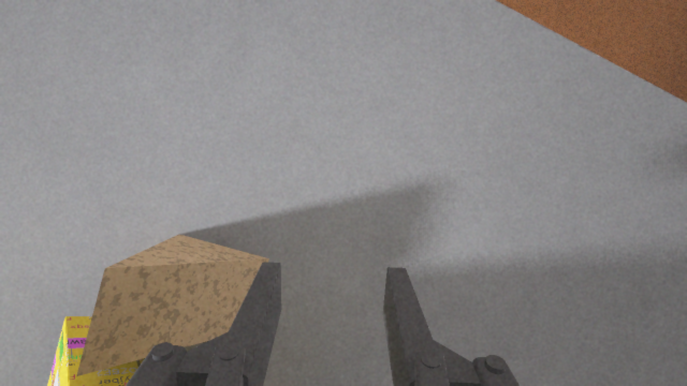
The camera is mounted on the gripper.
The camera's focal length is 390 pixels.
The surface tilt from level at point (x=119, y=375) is 90 degrees.
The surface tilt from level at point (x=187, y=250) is 90 degrees.
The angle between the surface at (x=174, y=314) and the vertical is 35 degrees.
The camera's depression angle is 85 degrees.
